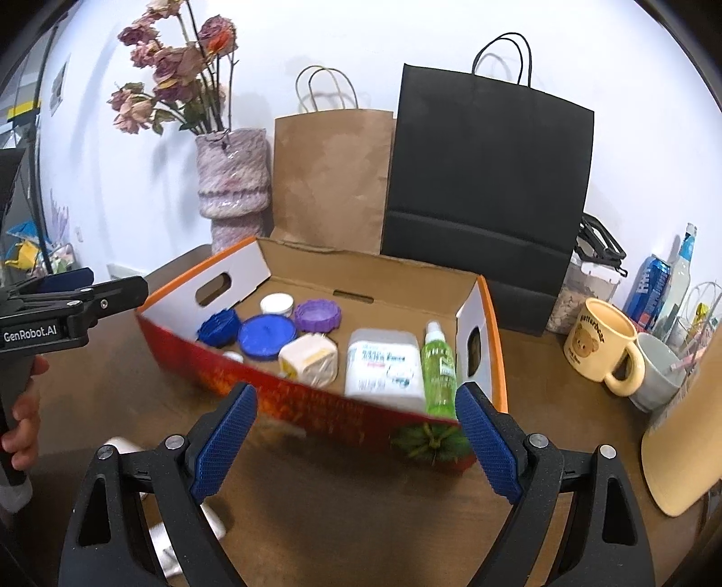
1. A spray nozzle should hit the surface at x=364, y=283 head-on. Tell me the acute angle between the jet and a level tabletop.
0 deg
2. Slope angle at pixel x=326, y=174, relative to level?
80 deg
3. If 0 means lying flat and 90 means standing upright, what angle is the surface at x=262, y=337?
2 deg
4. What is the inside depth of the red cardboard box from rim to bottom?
7 cm
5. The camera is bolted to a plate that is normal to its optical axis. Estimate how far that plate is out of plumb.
30 deg
